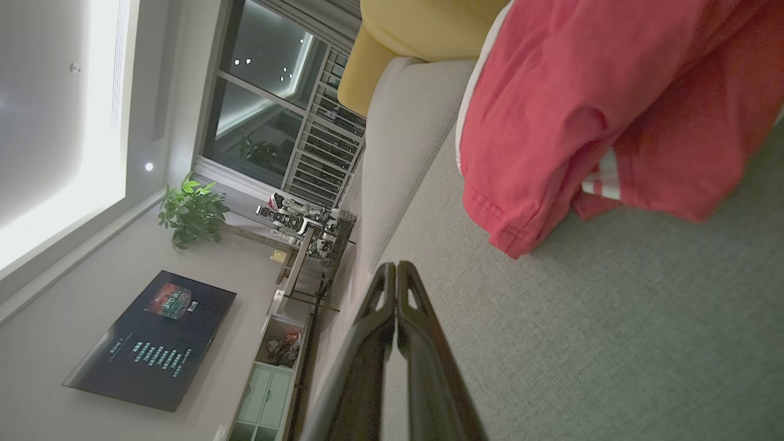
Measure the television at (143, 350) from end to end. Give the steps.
Physical span ≈ 118.6 cm
Edge pixels: (118, 399), (181, 277)
Span in pixels = √((181 − 118)² + (399 − 277)²) = 137 px
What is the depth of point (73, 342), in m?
2.161
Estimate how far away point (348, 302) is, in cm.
233.6
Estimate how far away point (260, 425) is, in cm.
203.4
